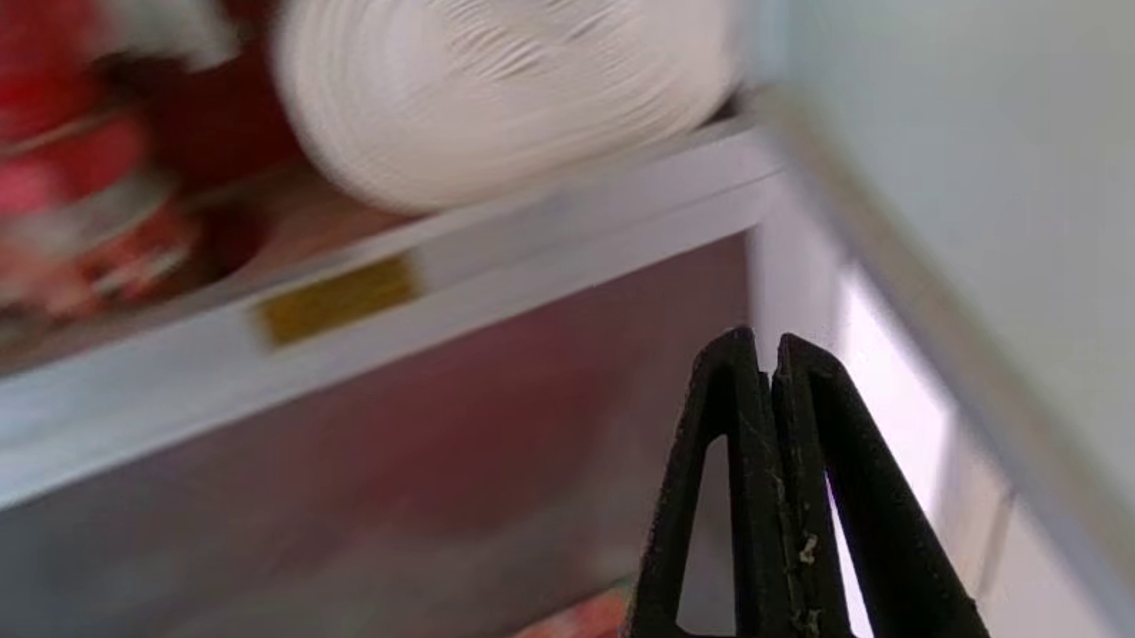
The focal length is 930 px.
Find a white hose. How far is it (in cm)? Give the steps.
Position in the image: (509, 15)
Edge pixels: (276, 46), (733, 28)
Size in pixels = √((733 − 276)² + (46 − 28)²) = 457 px
Physical size ≈ 26.3 cm
Distance from the camera = focal length × physical size ÷ size in pixels = 930 × 26.3 ÷ 457 = 53.5 cm
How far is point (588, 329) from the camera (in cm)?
64.3
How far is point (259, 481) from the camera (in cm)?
59.2
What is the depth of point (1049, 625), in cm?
68.2
